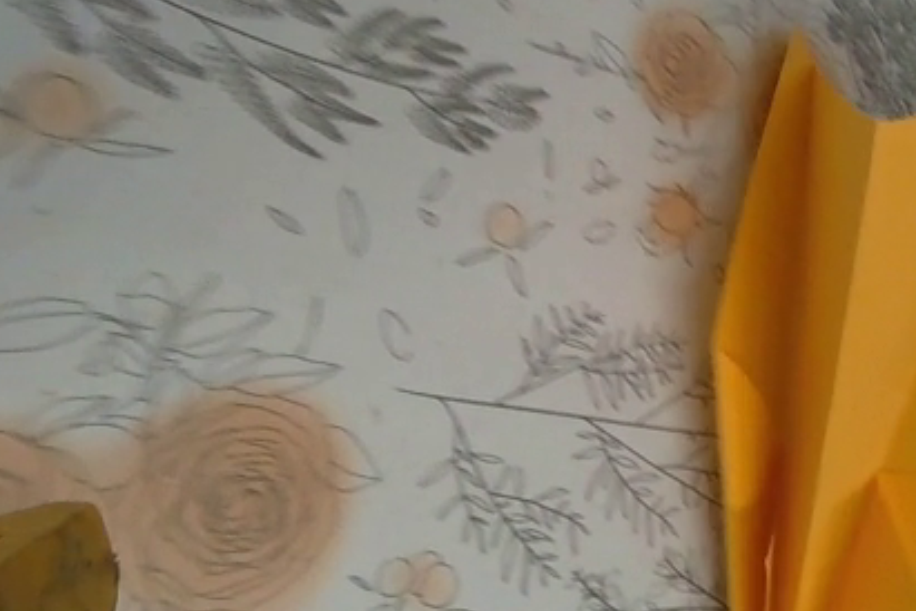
Prompt: How far in front of the tool tip does the plane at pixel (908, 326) sit along the approach axis, ignoring sideways offset (mm)? Just the number.
Response: 107

Prompt: State whether the plane appears left or right of the gripper.
Response: right

